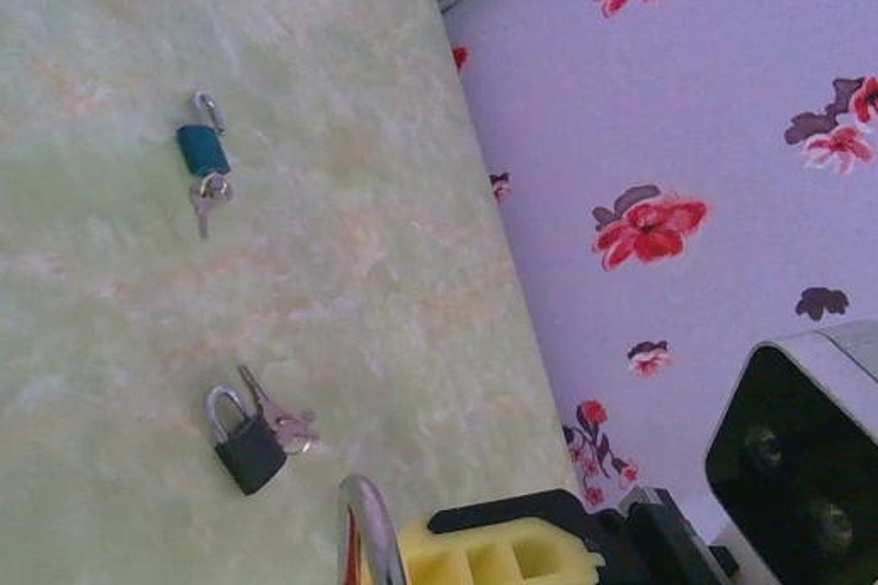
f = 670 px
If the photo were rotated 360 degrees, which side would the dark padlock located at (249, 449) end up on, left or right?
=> left
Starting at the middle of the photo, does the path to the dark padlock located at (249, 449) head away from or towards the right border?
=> away from
